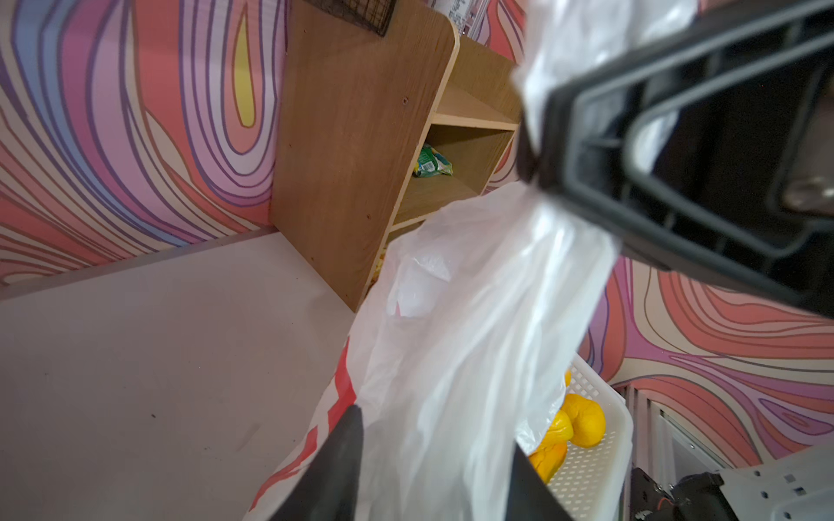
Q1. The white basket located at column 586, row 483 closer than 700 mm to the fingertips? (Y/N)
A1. Y

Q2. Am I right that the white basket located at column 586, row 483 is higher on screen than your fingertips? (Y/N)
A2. N

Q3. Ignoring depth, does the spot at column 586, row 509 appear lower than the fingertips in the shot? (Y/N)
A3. Y

